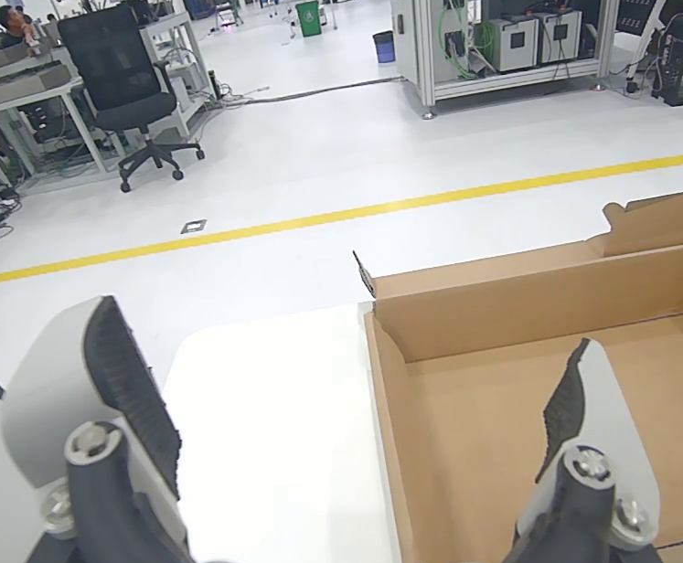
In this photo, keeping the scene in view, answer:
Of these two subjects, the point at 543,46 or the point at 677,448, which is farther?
the point at 543,46

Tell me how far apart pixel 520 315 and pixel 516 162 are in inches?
85.25

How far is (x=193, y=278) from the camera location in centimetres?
198.2

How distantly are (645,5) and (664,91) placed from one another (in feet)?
1.852

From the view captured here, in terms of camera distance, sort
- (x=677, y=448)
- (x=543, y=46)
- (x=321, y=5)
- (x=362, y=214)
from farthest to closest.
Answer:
(x=321, y=5) → (x=543, y=46) → (x=362, y=214) → (x=677, y=448)

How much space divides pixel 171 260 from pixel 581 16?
9.470 feet

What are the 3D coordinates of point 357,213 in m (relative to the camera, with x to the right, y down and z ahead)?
(0.082, -0.331, 2.179)

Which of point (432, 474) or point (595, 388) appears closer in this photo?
point (595, 388)

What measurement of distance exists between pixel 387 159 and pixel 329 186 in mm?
413

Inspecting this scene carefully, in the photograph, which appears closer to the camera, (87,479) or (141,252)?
(87,479)

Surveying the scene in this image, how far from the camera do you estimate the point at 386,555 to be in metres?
0.273

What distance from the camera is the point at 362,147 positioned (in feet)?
9.233

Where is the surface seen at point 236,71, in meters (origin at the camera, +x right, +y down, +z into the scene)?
(-1.143, -2.277, 4.902)

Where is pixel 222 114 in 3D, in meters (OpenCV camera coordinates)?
(-1.060, -1.485, 4.009)

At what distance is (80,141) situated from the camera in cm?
373.1

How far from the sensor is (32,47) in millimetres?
3507

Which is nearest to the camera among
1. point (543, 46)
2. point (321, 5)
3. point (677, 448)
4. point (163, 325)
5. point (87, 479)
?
point (87, 479)

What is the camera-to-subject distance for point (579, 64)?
114.68 inches

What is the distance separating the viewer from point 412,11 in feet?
9.101

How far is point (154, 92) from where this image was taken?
2.999 m

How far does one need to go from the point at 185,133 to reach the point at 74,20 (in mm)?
942

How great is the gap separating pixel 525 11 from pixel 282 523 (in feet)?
11.705

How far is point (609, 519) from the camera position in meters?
0.070
